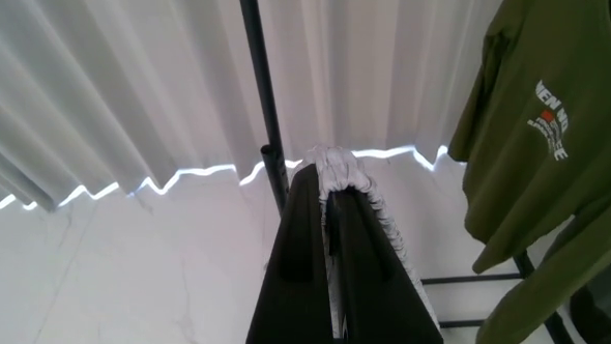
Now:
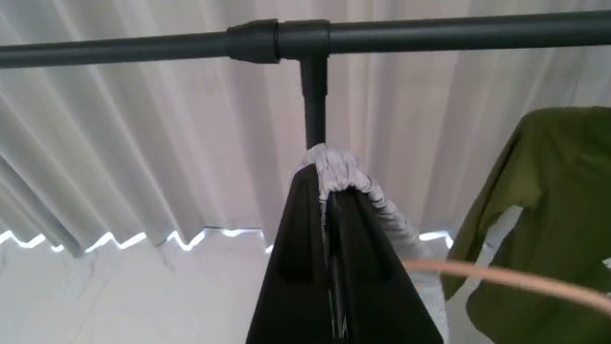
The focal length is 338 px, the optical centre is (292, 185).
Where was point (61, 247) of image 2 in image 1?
[34, 204]
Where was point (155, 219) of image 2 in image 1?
[127, 168]
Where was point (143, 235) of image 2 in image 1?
[116, 185]
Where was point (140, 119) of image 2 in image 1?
[91, 53]
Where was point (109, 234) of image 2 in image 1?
[81, 187]
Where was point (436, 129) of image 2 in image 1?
[392, 37]
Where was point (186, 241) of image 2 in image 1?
[161, 186]
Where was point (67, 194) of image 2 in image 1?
[30, 146]
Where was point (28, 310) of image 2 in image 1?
[9, 265]
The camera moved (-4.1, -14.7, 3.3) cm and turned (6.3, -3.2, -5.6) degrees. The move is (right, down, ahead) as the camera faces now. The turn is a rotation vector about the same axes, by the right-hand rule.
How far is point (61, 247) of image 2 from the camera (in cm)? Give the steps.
Same point in image 1: (34, 204)
Lens distortion: small
With the camera's turn undone = (34, 204) rotated by (-6.3, 3.2, 5.6) degrees = (58, 216)
Parallax in y = 216 - 247 = -31 px
Pixels from centre = 216 - 185 = 31 px
Depth = (focal length * move down - pixels from centre * move ahead) / parallax = (338 * (-14.7) - 31 * 3.3) / (-31) = (-4968.6 - 102.3) / (-31) = -5070.9 / (-31) = 163.6 cm
